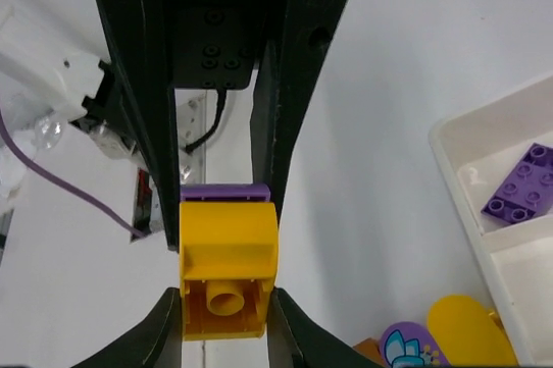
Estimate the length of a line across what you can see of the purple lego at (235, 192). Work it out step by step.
Physical size ≈ 3.1 cm
Endpoints: (181, 192), (268, 192)
Size in the image = 268 − 181 = 87 px
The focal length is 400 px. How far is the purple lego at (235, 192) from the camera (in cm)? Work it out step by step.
Depth = focal length × physical size / size in the image = 400 × 3.1 / 87 = 14.3 cm
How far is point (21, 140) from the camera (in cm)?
90.4
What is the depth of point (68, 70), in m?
0.395
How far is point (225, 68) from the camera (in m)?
0.178
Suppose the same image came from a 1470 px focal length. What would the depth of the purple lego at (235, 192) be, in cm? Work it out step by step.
Depth = focal length × physical size / size in the image = 1470 × 3.1 / 87 = 52.4 cm
